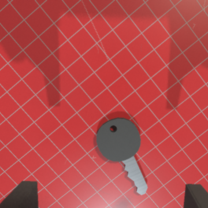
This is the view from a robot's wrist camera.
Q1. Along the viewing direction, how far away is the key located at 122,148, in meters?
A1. 0.127

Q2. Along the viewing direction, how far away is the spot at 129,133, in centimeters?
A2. 12.5

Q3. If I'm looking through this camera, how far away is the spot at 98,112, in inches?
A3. 5.0

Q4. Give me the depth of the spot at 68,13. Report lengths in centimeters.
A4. 12.0

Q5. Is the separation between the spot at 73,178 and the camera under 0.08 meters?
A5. no

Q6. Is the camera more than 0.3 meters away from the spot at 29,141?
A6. no

